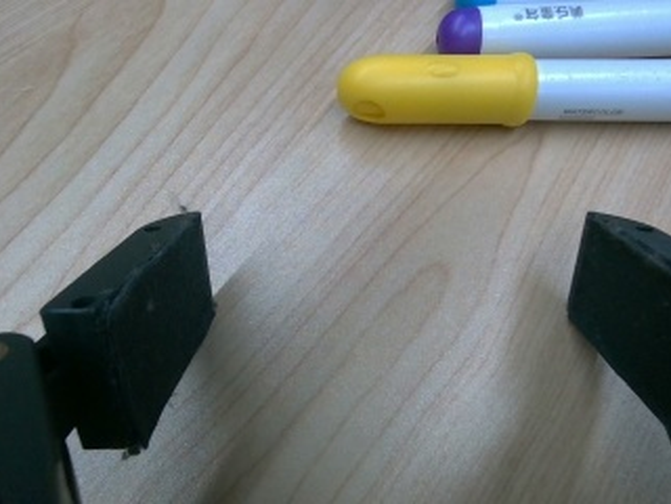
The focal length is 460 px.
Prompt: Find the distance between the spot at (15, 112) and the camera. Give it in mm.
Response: 125

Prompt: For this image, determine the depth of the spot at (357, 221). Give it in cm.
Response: 10.8

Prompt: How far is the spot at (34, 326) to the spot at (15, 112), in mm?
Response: 63

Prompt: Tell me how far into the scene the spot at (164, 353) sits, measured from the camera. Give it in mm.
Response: 68

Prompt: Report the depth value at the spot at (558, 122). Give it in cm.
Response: 11.8

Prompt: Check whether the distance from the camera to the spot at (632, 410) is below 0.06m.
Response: No

